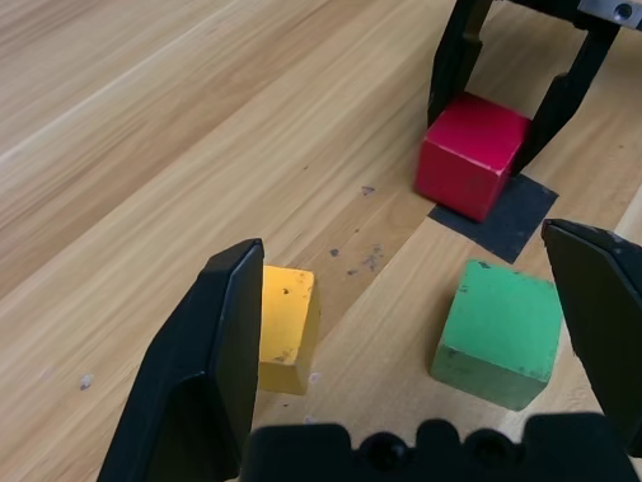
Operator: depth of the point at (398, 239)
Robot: 255 millimetres.
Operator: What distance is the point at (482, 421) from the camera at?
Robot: 204 millimetres.
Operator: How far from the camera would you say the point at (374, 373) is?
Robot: 219 millimetres.
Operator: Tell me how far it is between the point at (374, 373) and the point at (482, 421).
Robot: 48 millimetres.
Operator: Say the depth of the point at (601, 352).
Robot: 98 millimetres.
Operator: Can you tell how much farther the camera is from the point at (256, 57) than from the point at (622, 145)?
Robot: 63 millimetres.
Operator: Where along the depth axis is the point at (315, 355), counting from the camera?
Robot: 225 millimetres.
